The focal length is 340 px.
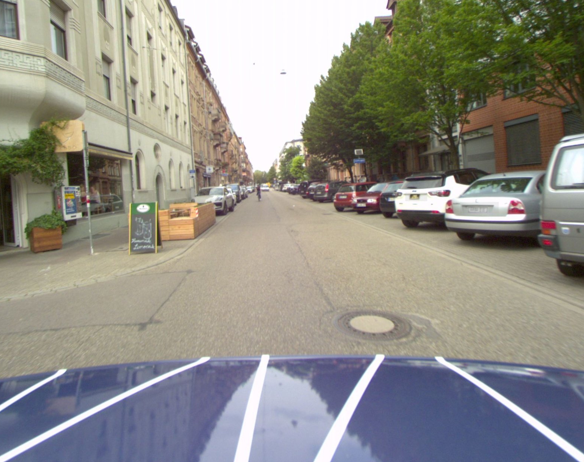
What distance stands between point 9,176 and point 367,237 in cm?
965

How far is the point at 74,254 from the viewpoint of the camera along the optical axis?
9.11 meters

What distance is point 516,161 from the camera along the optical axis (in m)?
19.1

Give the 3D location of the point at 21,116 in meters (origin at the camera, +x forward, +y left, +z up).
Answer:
(7.99, 7.07, 2.94)

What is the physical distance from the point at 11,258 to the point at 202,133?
29273 mm

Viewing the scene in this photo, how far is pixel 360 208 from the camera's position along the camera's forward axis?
1527 cm

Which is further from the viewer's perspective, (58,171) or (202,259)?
(58,171)

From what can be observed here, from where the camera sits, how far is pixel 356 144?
2924 cm

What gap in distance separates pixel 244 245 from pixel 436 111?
37.0 ft

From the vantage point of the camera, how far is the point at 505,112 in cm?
1906

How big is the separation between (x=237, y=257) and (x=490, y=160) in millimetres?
22120

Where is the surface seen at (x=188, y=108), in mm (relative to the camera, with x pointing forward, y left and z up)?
(28878, 9468, 11047)

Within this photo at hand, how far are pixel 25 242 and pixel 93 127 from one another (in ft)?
16.7

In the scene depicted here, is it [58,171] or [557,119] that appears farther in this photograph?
[557,119]

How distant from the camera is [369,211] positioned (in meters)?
14.9

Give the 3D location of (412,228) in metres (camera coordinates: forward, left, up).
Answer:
(10.56, -3.57, 0.13)

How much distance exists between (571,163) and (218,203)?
15136 millimetres

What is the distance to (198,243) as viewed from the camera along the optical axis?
10.1 m

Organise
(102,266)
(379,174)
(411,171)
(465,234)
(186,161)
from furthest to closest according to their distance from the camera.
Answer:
1. (379,174)
2. (411,171)
3. (186,161)
4. (102,266)
5. (465,234)

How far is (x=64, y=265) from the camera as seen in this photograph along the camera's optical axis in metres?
7.87

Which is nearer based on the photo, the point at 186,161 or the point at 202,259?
the point at 202,259

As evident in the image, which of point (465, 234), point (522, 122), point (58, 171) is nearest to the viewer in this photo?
point (465, 234)

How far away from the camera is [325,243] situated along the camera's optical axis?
9365 mm
